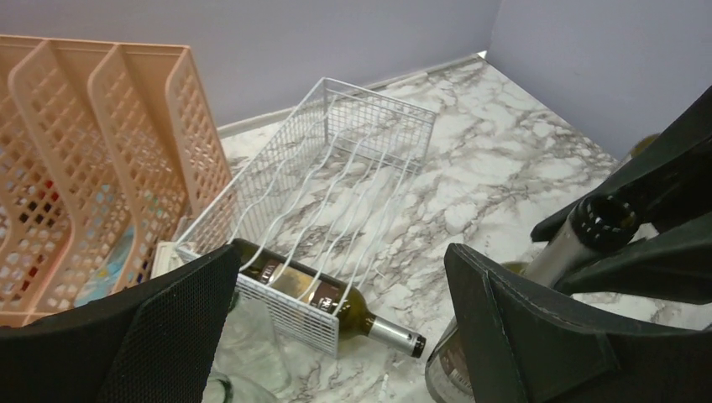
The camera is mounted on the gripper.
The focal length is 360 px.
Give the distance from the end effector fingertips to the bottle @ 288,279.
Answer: About 32.3 cm straight-line.
